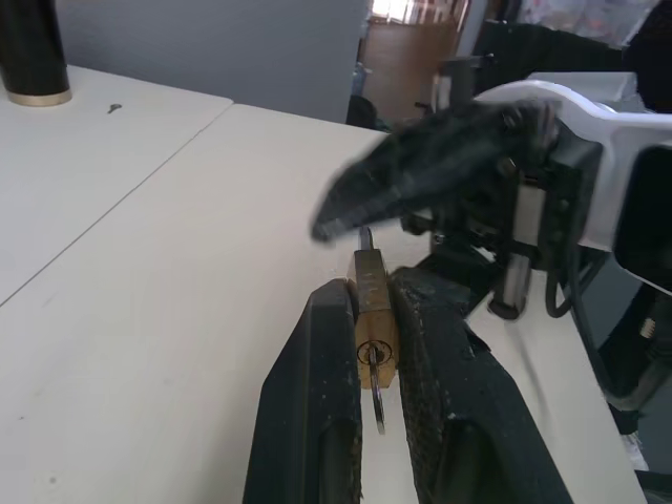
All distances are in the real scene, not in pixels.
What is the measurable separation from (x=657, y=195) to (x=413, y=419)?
0.102 metres

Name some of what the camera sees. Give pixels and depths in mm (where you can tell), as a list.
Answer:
- brass padlock [373, 316]: 91 mm
- small silvery key [376, 404]

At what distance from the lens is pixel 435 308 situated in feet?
0.244

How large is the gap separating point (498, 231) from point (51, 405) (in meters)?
0.224

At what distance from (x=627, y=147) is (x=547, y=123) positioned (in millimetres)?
23

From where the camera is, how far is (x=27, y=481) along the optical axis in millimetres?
179

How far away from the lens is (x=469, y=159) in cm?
12.4

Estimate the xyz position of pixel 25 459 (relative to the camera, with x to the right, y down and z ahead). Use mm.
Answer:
(-140, 93, 186)

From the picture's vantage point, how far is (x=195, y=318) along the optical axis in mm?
263

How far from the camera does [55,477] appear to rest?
0.182 m

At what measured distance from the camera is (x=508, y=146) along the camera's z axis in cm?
12.6

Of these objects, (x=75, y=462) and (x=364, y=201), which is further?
(x=75, y=462)

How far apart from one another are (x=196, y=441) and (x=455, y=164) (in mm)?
178

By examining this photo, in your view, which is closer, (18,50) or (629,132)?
(629,132)

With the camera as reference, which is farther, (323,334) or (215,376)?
(215,376)

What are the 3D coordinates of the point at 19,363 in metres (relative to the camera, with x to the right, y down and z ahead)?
(-0.170, 0.059, 0.221)

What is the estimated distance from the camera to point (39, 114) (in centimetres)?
45.1

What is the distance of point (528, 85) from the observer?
133 millimetres
